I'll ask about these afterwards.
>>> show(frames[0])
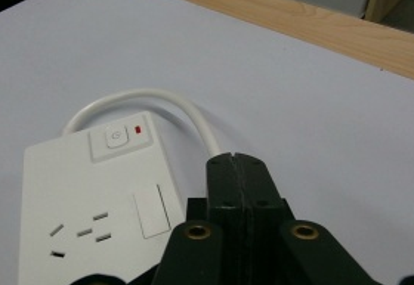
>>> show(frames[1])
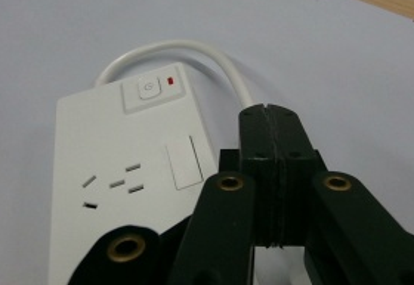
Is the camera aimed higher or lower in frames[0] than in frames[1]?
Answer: Higher
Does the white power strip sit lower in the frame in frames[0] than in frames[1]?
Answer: Yes
